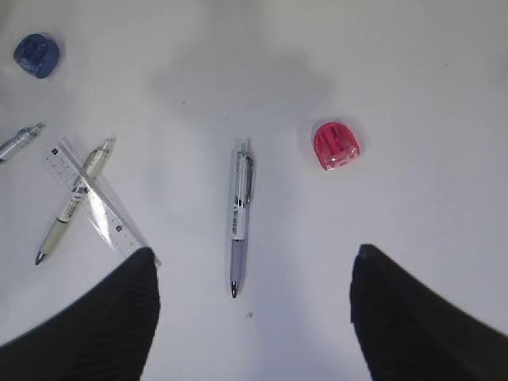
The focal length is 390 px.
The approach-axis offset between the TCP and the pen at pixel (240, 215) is 222 mm.
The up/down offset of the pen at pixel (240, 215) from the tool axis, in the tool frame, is 115 mm down.
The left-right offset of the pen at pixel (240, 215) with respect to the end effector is 7 mm left.
